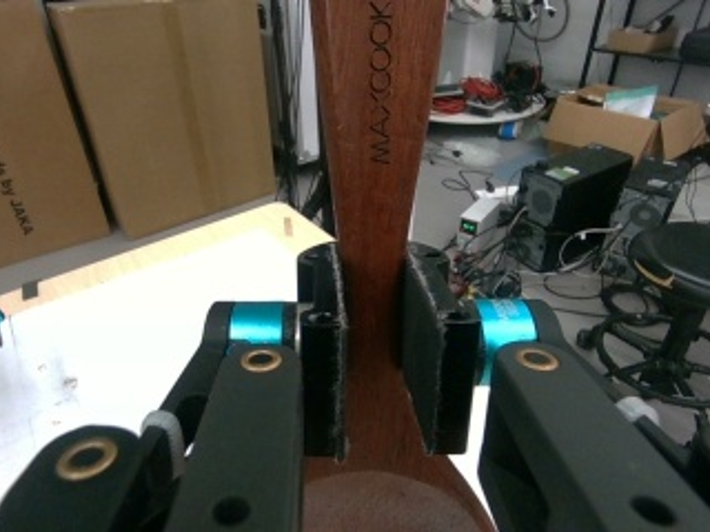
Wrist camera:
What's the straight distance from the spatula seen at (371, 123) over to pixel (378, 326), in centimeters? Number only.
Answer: 4.1
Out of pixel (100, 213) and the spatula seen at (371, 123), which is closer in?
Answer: spatula seen at (371, 123)
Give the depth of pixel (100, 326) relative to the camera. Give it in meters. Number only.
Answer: 0.602
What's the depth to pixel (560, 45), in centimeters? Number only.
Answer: 303.9
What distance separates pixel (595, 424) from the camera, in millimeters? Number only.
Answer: 58
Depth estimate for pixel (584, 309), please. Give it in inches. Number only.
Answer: 65.0
